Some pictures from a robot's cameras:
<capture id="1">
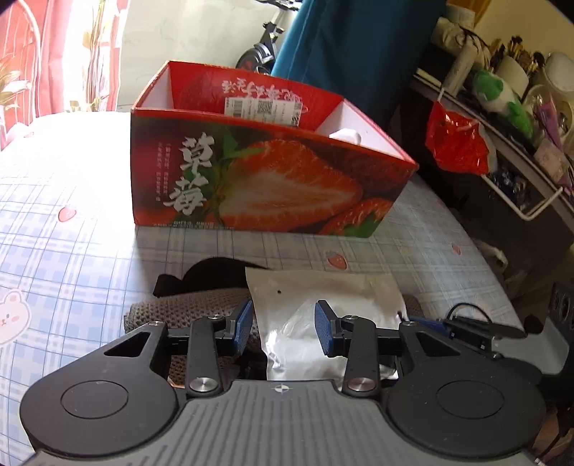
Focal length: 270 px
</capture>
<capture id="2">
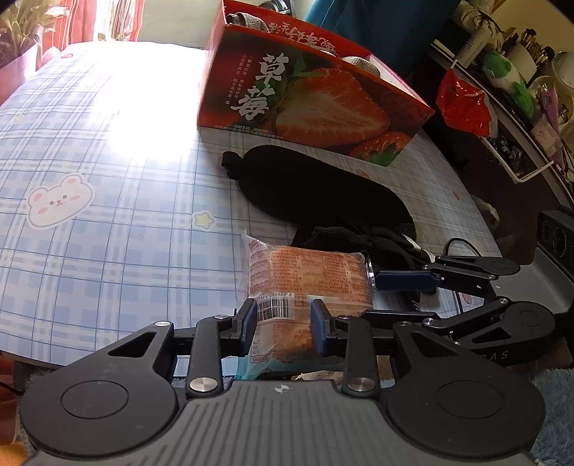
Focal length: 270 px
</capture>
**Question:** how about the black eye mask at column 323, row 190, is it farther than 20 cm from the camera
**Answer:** yep

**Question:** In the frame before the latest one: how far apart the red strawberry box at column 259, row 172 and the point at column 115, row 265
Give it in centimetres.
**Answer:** ~16.4 cm

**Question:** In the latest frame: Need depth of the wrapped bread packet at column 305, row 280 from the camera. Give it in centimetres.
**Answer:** The camera is 17.5 cm from the wrapped bread packet at column 305, row 280.

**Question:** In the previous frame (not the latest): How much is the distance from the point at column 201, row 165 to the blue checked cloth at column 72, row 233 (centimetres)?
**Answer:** I'd say 16.2 cm.

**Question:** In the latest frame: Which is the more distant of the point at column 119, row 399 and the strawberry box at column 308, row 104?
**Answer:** That would be the strawberry box at column 308, row 104.

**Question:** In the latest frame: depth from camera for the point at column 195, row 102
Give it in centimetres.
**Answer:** 31.1 cm, roughly.

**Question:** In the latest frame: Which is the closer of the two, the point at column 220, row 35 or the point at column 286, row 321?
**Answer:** The point at column 286, row 321 is nearer the lens.

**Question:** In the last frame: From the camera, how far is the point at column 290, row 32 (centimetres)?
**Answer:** The point at column 290, row 32 sits about 37.1 cm away.

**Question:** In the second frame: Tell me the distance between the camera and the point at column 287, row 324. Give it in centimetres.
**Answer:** The depth is 15.3 cm.

